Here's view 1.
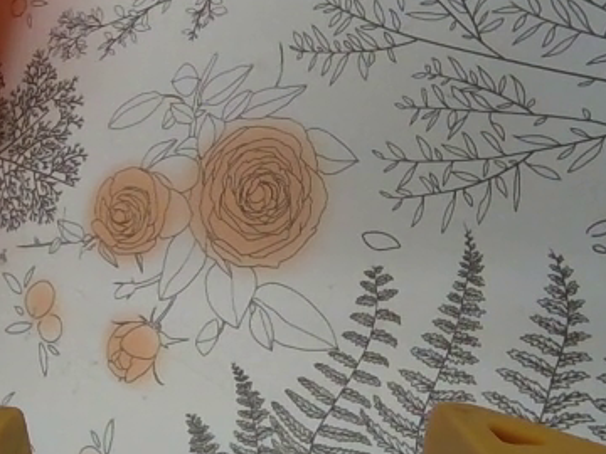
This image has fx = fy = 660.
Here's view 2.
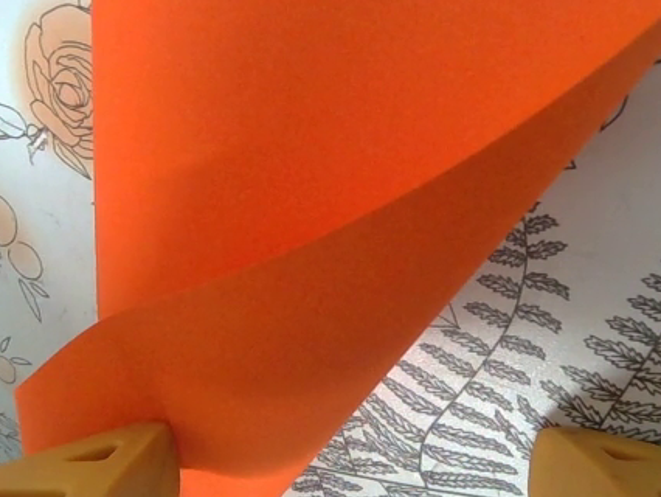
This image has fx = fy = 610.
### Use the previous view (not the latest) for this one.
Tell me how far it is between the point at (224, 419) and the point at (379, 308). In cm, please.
5.1

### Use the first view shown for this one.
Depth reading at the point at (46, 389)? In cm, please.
19.7

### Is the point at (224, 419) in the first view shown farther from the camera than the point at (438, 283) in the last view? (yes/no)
Yes

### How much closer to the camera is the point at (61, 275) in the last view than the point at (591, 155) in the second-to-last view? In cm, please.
2.0

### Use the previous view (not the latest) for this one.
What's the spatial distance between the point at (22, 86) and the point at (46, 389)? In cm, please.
10.0

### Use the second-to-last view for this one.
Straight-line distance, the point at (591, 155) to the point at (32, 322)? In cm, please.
16.2

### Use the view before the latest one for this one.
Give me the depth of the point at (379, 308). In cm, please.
16.1

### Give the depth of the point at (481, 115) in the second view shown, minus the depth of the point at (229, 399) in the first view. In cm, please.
-10.3

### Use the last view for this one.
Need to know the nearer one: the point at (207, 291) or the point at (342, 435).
point at (207, 291)

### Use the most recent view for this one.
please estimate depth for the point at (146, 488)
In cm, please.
8.4

